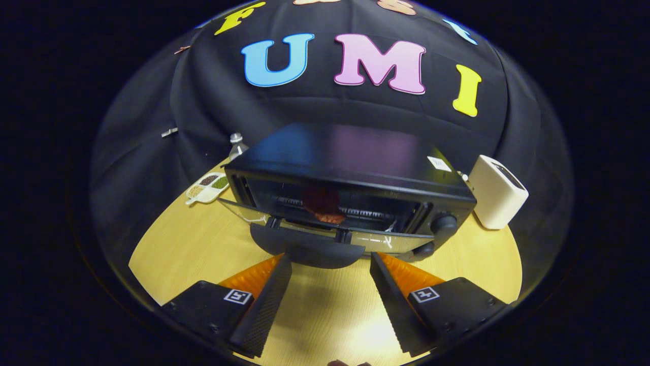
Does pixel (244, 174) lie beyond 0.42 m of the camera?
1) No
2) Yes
1
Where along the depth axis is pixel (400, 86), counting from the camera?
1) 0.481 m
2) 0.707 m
1
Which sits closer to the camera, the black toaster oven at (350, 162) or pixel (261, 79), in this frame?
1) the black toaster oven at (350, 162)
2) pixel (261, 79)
1
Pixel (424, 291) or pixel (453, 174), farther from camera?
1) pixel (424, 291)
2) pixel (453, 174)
2
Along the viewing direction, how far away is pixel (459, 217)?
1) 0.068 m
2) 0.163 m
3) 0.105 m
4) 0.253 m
2
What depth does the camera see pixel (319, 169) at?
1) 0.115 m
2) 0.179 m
2
